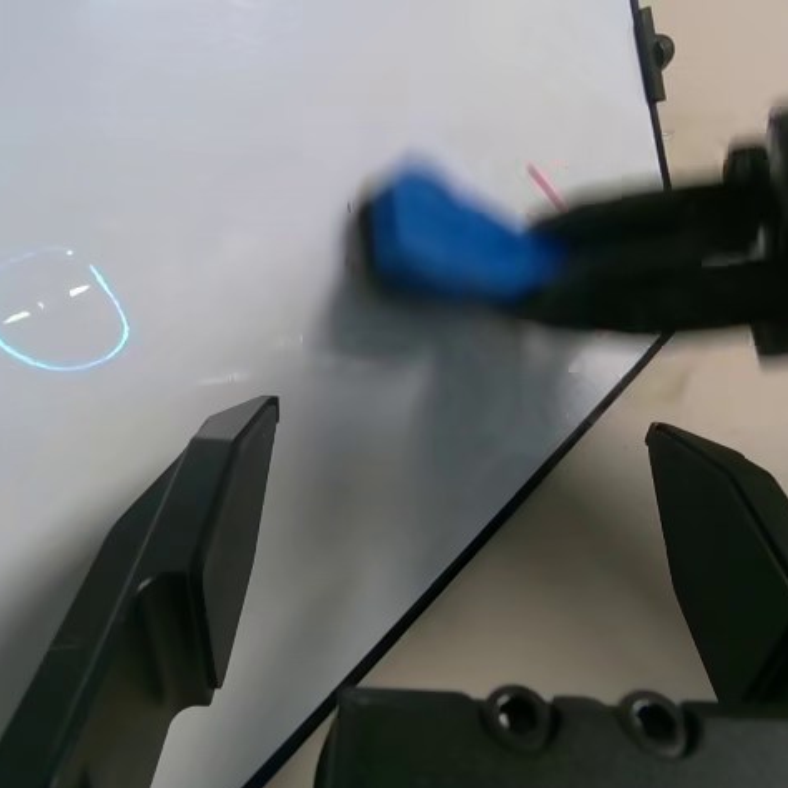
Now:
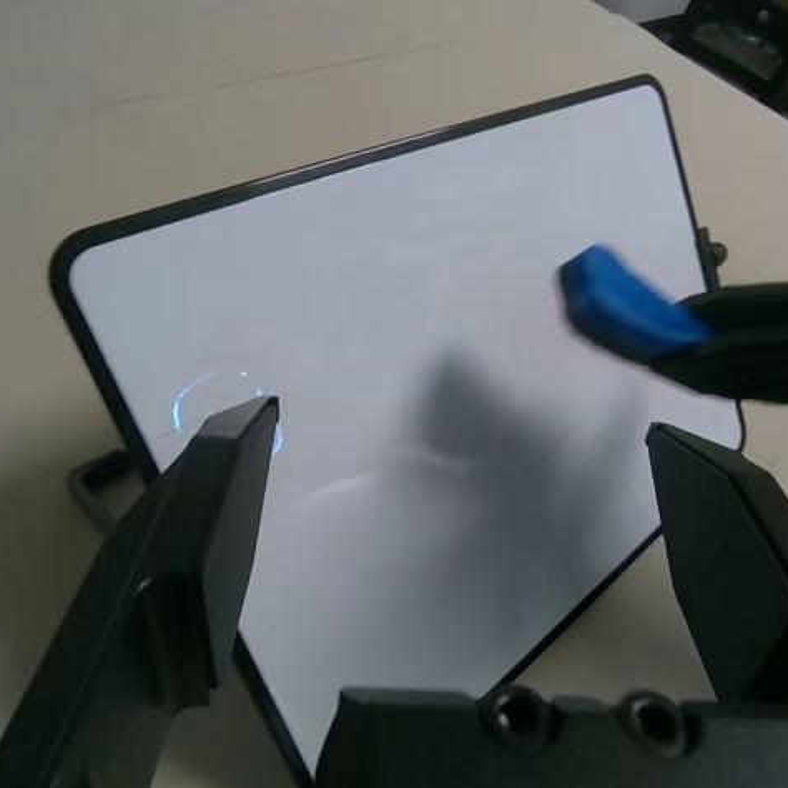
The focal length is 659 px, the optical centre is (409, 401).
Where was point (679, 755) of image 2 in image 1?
on the gripper
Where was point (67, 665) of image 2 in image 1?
on the gripper
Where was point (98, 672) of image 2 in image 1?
on the gripper
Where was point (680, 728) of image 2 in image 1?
on the gripper
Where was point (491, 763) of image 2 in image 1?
on the gripper
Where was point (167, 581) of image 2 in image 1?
on the gripper
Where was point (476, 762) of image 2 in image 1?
on the gripper
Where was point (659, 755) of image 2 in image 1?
on the gripper
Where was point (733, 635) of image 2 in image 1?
on the gripper
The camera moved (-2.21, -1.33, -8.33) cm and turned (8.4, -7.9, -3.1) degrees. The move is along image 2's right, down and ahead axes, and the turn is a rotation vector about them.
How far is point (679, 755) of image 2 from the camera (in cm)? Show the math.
Same point in image 1: it moves with the camera, so can't triangulate
Depth ≈ 5.6 cm
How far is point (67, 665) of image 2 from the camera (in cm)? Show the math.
Same point in image 1: it moves with the camera, so can't triangulate
Depth ≈ 6.5 cm
